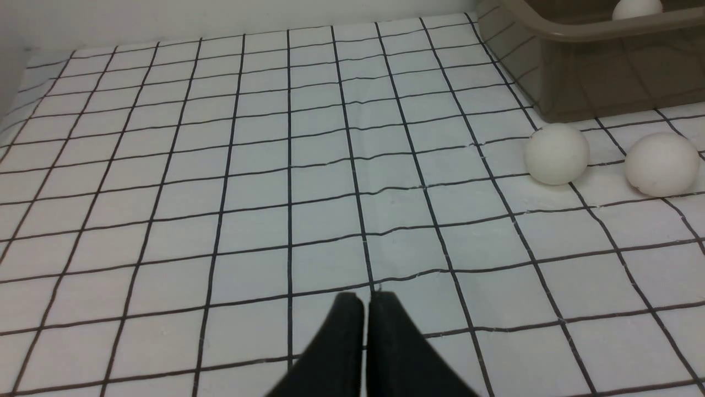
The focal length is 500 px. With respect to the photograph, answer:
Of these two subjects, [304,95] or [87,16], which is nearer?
[304,95]

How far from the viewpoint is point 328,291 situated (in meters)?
0.286

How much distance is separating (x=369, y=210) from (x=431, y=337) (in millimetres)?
101

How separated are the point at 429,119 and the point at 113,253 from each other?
249mm

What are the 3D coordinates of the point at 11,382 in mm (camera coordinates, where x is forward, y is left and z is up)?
(257, 178, -92)

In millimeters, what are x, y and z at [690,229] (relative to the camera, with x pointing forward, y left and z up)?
(297, -199, -14)

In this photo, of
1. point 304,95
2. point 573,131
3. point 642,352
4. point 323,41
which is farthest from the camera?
point 323,41

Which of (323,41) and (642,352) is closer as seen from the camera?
(642,352)

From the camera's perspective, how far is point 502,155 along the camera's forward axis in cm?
35.8

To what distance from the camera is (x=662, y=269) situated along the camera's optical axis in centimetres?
27.6

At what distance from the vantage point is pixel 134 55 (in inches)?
20.54

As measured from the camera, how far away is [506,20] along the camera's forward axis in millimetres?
391

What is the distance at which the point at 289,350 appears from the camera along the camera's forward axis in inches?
10.26

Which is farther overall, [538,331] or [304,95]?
[304,95]

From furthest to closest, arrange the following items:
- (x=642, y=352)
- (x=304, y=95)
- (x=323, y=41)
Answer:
(x=323, y=41), (x=304, y=95), (x=642, y=352)

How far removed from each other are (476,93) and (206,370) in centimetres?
30.0

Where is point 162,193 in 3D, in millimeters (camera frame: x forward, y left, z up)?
(359, 138, 8)

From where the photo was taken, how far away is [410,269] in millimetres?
290

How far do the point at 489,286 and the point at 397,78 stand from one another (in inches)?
9.34

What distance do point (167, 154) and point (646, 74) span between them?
1.172ft

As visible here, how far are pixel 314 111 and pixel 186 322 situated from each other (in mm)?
213

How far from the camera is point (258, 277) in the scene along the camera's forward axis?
29.7 cm

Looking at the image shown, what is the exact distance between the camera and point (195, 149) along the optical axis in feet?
1.295
